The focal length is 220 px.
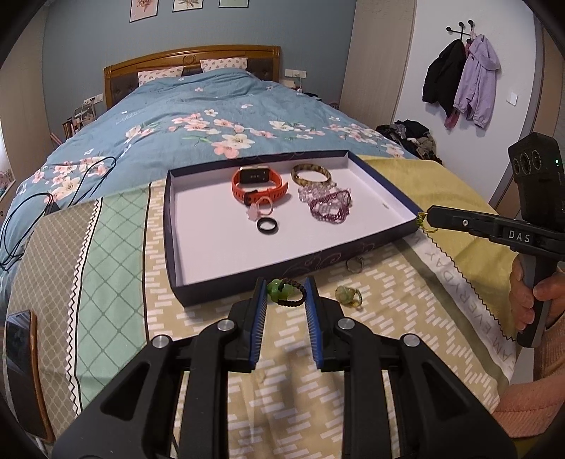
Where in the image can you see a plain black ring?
(267, 225)

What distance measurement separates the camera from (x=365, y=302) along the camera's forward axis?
0.602 feet

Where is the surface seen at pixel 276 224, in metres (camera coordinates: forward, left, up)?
(0.242, 0.009, 0.004)

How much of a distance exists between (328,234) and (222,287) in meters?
0.134

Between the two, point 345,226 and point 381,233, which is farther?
point 345,226

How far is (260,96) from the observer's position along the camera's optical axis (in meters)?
1.190

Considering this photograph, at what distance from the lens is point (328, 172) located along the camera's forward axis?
0.334 metres

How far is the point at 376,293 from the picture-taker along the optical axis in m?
0.191

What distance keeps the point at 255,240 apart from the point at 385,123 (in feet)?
7.198

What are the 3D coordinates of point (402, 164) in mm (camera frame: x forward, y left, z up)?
(422, -265, 142)

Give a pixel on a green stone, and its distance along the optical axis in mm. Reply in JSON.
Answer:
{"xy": [286, 291], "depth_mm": 123}

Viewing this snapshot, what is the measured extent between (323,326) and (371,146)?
32.18 inches

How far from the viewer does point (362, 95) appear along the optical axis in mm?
1984

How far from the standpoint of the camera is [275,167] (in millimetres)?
323

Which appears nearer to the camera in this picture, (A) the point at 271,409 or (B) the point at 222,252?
(A) the point at 271,409

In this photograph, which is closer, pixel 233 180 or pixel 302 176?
pixel 233 180

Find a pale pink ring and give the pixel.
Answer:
(263, 206)

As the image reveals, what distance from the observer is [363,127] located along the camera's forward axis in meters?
0.940

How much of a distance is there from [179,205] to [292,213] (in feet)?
0.473

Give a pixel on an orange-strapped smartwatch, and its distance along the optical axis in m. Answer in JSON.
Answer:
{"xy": [259, 184], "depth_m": 0.302}

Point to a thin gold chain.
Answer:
(421, 220)

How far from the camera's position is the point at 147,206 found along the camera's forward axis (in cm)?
24.7

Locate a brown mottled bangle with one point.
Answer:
(310,174)
